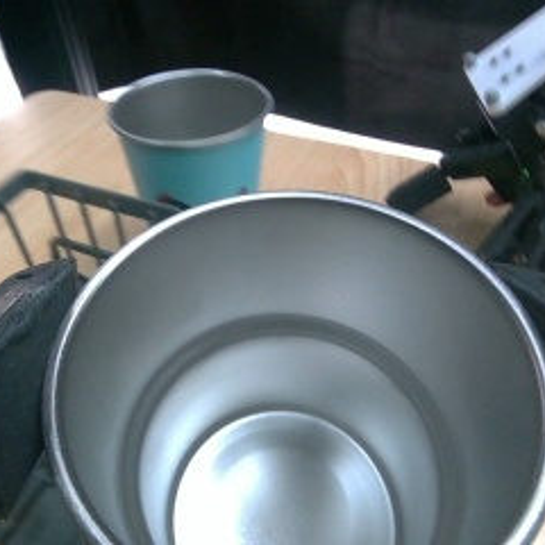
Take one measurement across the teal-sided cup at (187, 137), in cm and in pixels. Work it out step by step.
Physical size ≈ 6.8 cm
Edge pixels: (121, 137), (262, 137)
Size in the image = 262 − 121 = 141 px
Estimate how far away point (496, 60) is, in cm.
25.0
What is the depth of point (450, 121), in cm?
108.7
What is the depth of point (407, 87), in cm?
109.4
